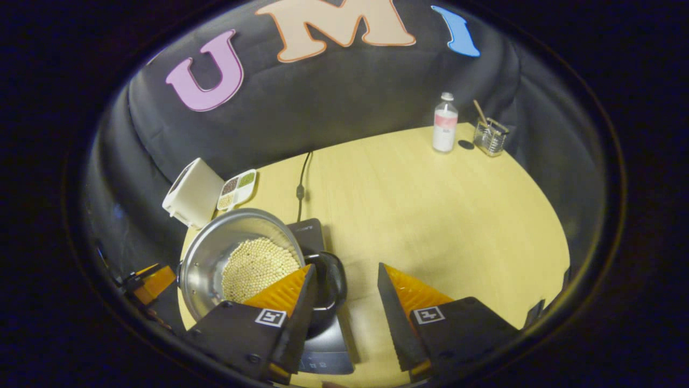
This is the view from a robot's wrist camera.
| viewer distance to the surface at 276,175 | 48.3 centimetres. |
| the surface at 265,109 depth (from camera) | 37.3 centimetres. |
| the surface at 401,84 camera distance | 37.2 centimetres. |
| farther target (the surface at 412,224, the surface at 245,231) | The surface at 412,224. |
| range to the surface at 268,205 | 41.0 centimetres. |
| the surface at 202,166 z distance from camera | 38.2 centimetres. |
| range the surface at 276,175 to the surface at 412,224 | 39.9 centimetres. |
